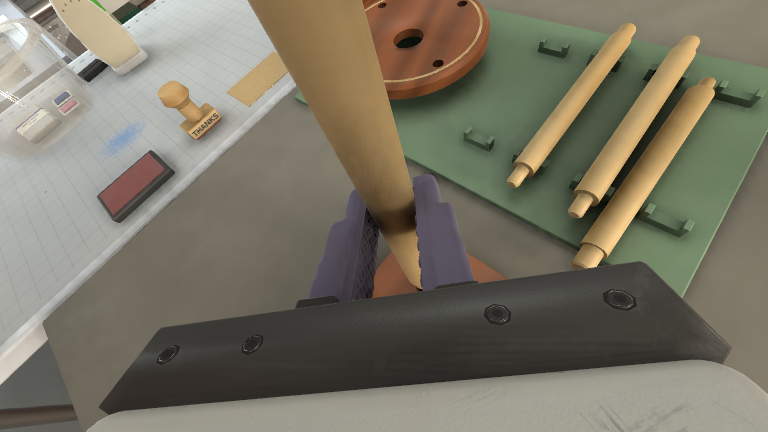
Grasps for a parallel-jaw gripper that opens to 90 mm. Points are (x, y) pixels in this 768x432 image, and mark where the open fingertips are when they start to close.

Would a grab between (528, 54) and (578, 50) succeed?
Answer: Yes

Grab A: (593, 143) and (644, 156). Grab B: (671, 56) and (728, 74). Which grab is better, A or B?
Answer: A

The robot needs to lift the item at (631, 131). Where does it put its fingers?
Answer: [[606, 122], [656, 138]]

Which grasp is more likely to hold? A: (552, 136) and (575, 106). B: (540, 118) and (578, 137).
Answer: B

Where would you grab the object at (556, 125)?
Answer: [[551, 104], [592, 117]]

